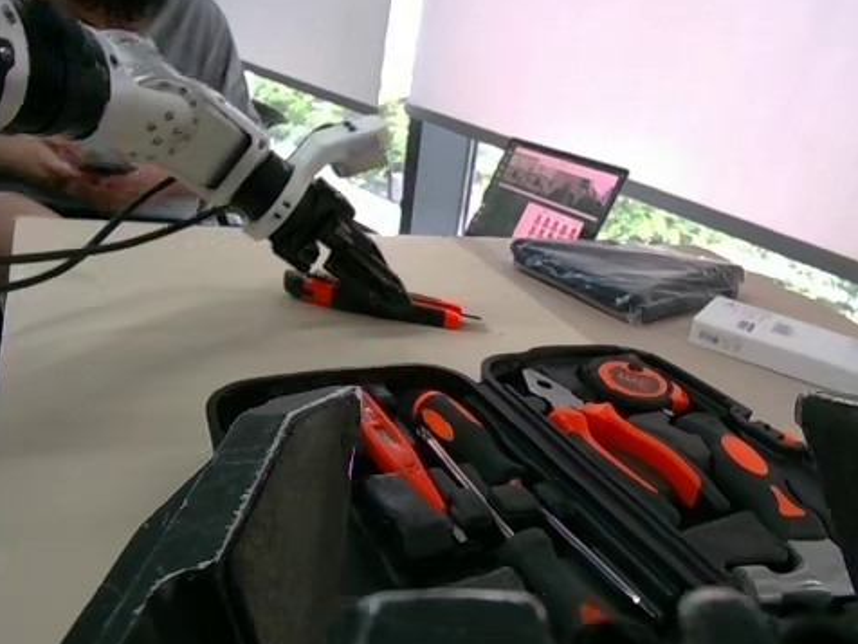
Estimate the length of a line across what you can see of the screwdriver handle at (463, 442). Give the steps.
True size ≈ 2.2 cm
Edges: (451, 456), (481, 424)
Size in the image = √((481 - 451)² + (456 - 424)²) = 44 px
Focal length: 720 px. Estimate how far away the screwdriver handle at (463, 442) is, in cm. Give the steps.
Depth = focal length · true size / size in the image = 720 · 2.2 / 44 = 36.0 cm
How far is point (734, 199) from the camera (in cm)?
102.2
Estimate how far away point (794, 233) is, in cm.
95.9
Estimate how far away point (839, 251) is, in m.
0.915
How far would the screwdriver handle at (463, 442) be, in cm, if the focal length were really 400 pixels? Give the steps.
Depth = focal length · true size / size in the image = 400 · 2.2 / 44 = 20.0 cm
